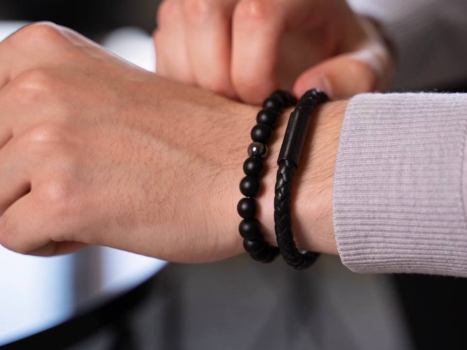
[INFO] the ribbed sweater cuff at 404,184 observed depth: 0.37 m.
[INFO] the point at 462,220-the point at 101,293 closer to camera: The point at 462,220.
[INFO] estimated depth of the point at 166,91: 0.44 m.
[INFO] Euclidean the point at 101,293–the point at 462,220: 0.20 m.
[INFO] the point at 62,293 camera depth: 0.47 m.
